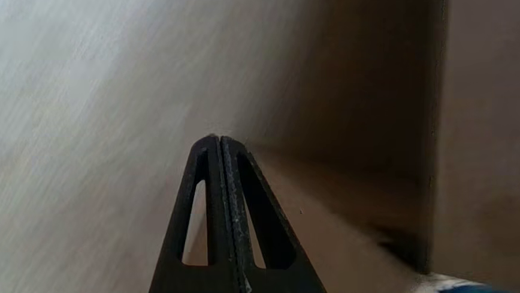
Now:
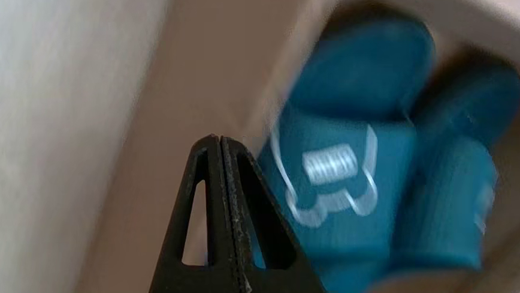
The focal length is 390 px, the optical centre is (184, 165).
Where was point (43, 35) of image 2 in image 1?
out of view
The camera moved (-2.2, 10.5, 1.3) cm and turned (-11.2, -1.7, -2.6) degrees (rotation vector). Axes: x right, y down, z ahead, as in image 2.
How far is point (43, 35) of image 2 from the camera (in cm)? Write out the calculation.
Same point in image 1: out of view, so can't triangulate
Estimated depth ≈ 21.3 cm
